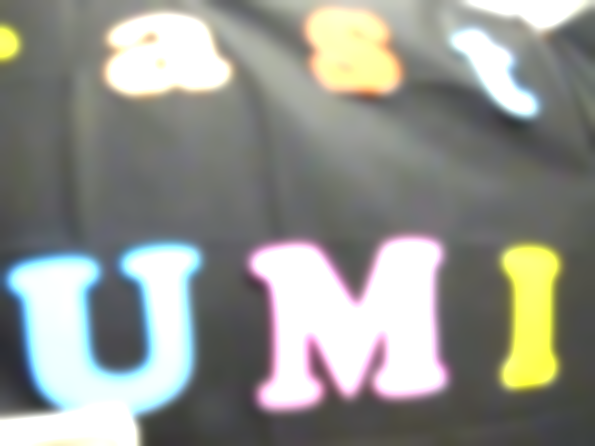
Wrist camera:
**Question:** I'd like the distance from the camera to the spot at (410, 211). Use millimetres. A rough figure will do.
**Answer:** 859 mm

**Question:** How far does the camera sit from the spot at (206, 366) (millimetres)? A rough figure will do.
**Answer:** 712 mm

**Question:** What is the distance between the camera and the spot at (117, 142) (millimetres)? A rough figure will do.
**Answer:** 776 mm

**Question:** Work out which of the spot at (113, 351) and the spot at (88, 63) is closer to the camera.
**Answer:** the spot at (113, 351)

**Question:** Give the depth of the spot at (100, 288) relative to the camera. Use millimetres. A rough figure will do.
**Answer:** 703 mm

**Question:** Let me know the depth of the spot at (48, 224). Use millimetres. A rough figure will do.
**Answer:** 706 mm

